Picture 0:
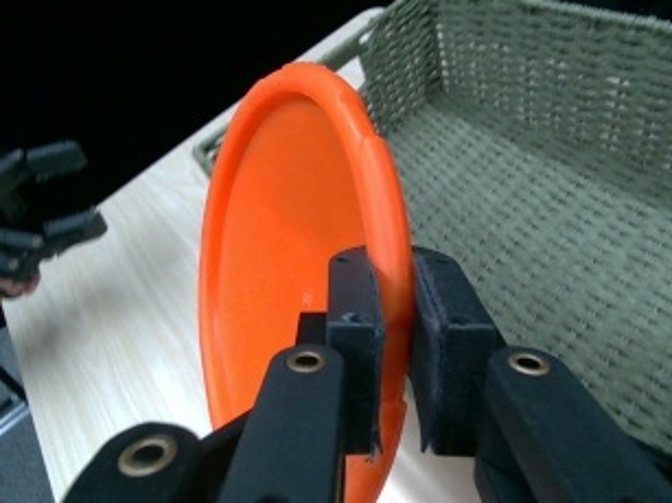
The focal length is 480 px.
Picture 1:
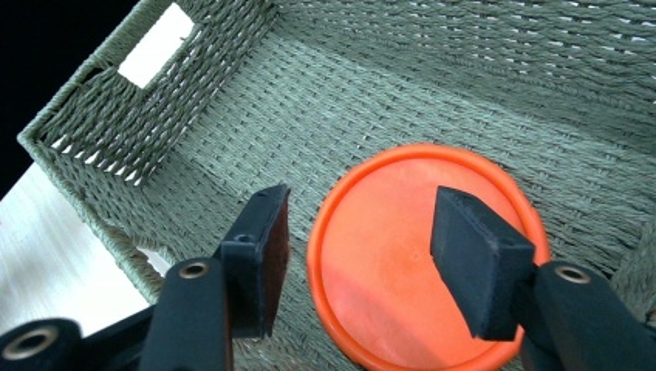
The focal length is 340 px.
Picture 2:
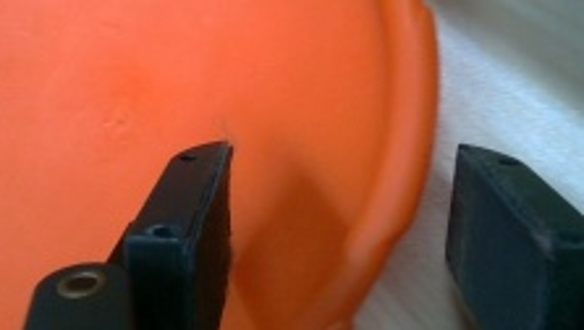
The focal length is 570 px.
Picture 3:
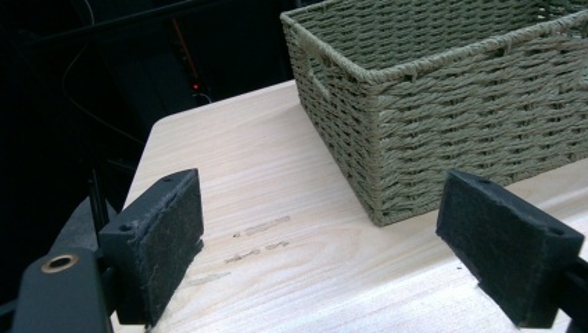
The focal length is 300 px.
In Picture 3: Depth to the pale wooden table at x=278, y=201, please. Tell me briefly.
284 millimeters from the camera.
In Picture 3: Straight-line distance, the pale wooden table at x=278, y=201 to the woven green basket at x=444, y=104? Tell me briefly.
My estimate is 162 millimeters.
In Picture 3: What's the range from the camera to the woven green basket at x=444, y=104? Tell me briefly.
About 190 millimeters from the camera.
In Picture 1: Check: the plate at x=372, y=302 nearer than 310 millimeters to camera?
yes
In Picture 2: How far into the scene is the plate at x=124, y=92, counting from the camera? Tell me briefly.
The plate at x=124, y=92 sits about 137 millimeters away.
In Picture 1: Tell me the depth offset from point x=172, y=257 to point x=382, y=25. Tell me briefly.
66 millimeters behind.
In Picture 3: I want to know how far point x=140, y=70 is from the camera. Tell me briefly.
I'd estimate 1005 millimeters.
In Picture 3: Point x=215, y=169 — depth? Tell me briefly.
Point x=215, y=169 sits about 351 millimeters away.
